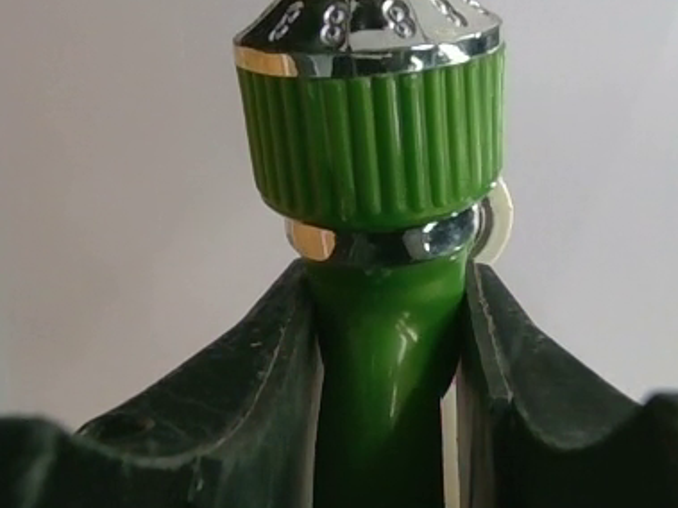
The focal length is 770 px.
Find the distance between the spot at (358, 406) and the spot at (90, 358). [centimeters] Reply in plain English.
Straight-line distance, the spot at (358, 406) to the spot at (90, 358): 65.6 cm.
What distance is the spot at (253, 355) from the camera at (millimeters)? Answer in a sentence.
The spot at (253, 355) appears at a camera distance of 97 mm.
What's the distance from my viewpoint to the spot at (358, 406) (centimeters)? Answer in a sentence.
The camera sees the spot at (358, 406) at a depth of 11.1 cm.
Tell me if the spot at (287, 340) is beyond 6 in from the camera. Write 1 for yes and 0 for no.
0
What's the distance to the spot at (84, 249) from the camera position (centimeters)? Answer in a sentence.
From the viewpoint of this photo, the spot at (84, 249) is 72.1 cm away.
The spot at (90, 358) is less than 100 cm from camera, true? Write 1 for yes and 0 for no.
1
